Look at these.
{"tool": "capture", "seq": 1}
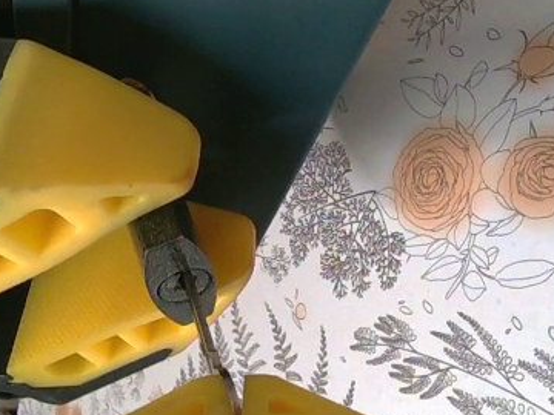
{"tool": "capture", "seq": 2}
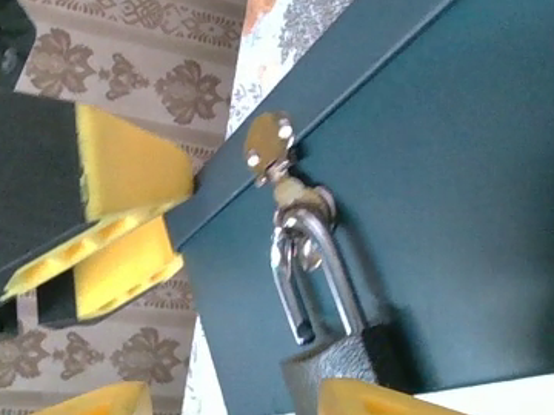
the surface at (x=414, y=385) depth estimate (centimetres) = 12
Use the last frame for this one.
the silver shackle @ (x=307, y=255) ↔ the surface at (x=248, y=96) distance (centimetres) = 40
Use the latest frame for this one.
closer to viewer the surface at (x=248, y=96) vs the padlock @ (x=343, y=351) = padlock @ (x=343, y=351)
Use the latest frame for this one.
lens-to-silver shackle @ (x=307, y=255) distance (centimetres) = 14
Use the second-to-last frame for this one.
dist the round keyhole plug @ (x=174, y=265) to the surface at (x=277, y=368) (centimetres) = 19
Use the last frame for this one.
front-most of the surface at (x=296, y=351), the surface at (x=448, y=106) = surface at (x=448, y=106)
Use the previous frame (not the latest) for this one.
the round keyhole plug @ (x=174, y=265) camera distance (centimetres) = 11
